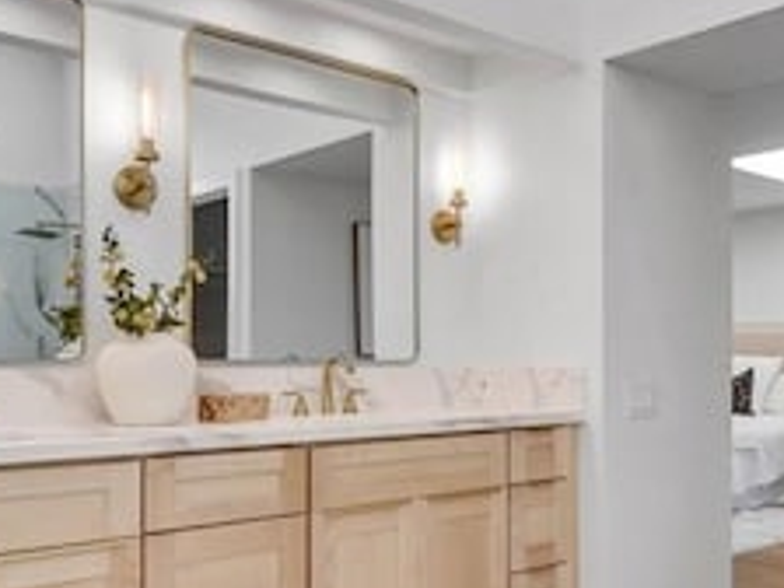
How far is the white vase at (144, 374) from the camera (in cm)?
244.9
